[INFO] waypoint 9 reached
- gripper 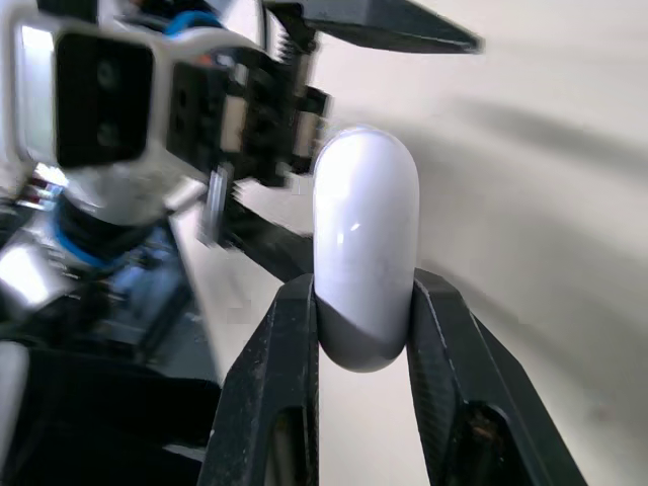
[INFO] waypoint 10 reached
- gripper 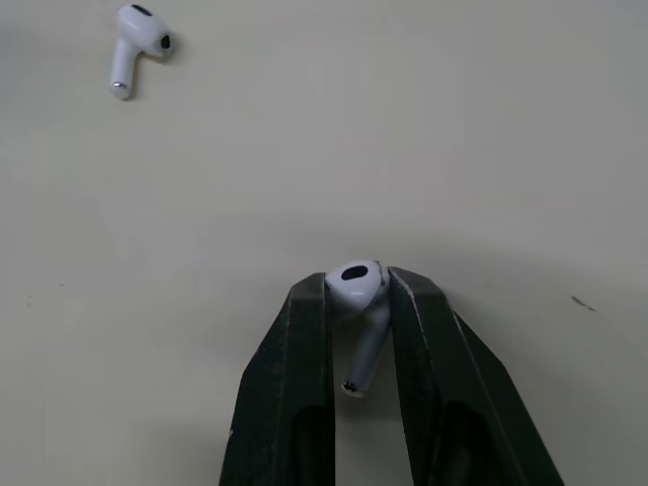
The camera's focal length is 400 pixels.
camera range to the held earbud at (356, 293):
9.0 cm
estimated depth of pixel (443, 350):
6.6 cm
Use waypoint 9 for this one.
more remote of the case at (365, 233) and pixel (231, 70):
pixel (231, 70)
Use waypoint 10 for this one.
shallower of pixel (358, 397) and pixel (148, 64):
pixel (358, 397)
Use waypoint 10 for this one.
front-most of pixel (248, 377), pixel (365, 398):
pixel (248, 377)
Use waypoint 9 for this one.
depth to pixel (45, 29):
10.4 cm
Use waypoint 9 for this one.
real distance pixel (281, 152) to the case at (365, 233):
9.1 cm
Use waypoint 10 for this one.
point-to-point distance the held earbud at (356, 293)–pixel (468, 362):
3.2 cm
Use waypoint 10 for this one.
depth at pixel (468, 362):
6.4 cm
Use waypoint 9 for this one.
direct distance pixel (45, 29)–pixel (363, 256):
10.5 cm
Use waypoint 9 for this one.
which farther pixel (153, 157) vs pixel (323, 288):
pixel (153, 157)
